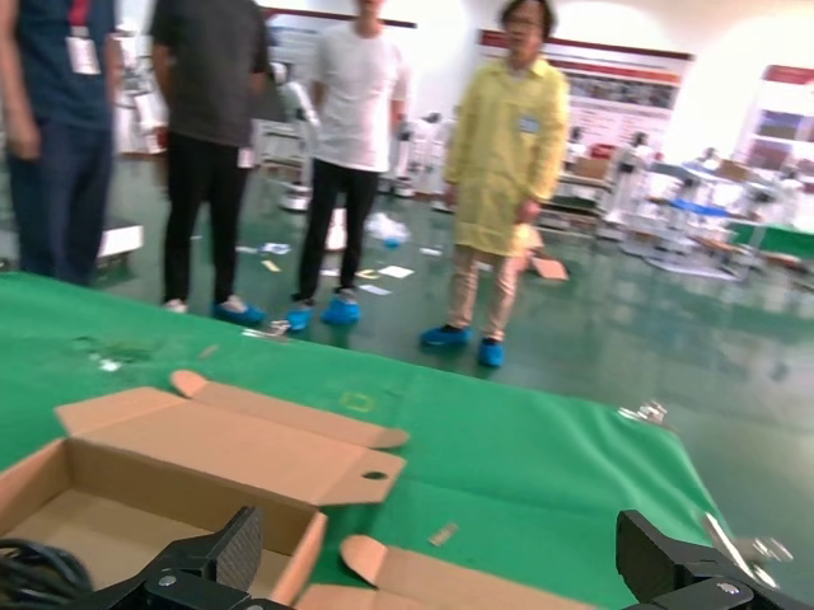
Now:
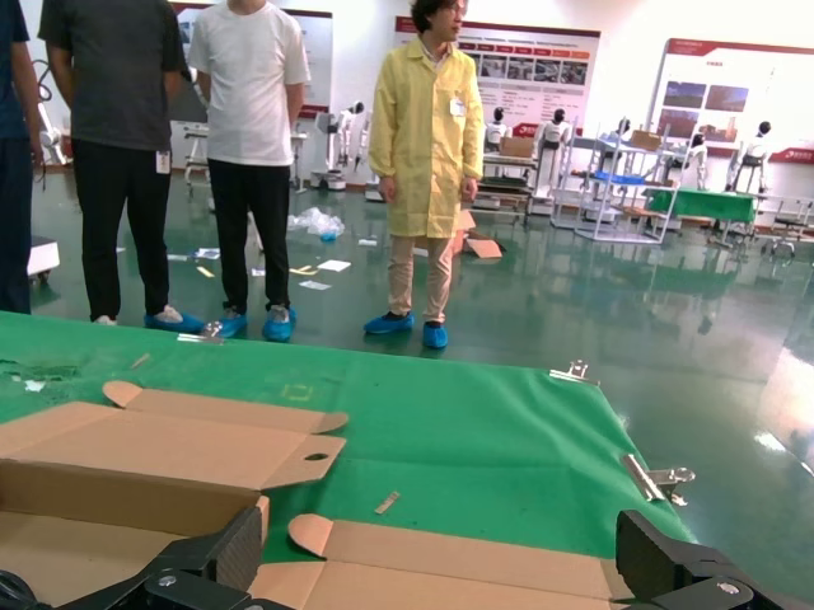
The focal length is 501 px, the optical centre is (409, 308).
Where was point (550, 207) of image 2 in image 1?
[620, 232]
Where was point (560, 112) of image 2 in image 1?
[640, 135]
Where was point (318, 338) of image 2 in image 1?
[373, 343]
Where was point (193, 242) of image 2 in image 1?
[262, 236]
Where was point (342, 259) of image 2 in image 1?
[404, 266]
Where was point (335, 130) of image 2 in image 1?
[407, 138]
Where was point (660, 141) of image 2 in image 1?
[747, 172]
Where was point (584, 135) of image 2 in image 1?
[664, 160]
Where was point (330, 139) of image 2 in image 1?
[401, 146]
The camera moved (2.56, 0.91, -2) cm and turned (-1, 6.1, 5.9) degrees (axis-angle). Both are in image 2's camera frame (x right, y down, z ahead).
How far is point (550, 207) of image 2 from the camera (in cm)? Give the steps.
In image 1: (620, 232)
Lens distortion: small
Corrected for the turn = (620, 232) rotated by (1, -6.1, -5.9) degrees = (551, 208)
Parallax in x = 551 − 550 = 1 px, too small to triangulate
Depth by eye ≈ 586.4 cm
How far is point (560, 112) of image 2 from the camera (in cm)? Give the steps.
In image 1: (640, 135)
Lens distortion: small
Corrected for the turn = (640, 135) rotated by (1, -6.1, -5.9) degrees = (561, 113)
Parallax in x = 561 − 560 = 1 px, too small to triangulate
Depth by eye ≈ 574.5 cm
